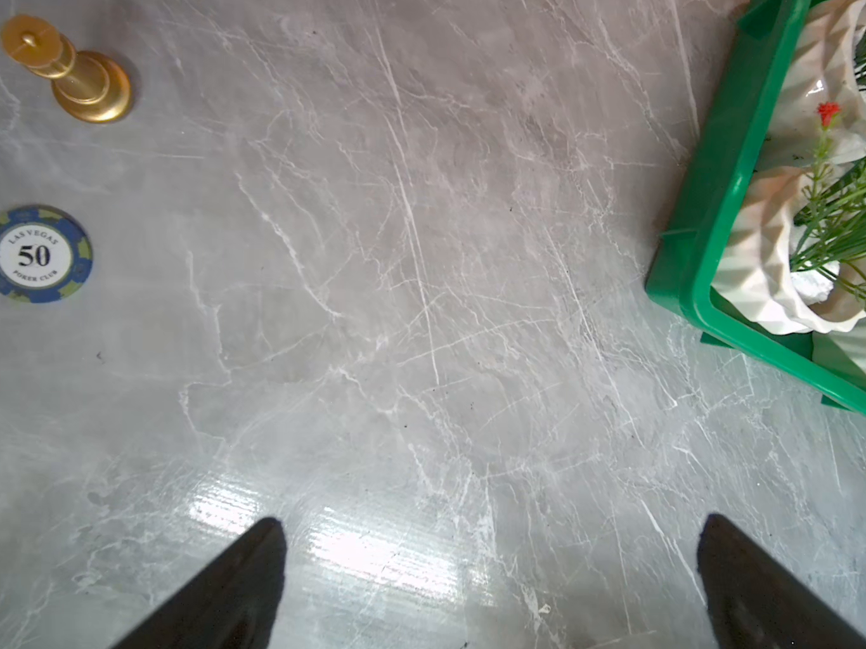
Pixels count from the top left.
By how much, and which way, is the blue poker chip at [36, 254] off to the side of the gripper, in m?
left: 0.21 metres
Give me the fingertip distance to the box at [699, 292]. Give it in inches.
7 inches
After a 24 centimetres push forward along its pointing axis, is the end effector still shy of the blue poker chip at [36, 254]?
no
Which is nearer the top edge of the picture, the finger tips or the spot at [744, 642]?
the finger tips
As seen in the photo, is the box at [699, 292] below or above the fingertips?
above
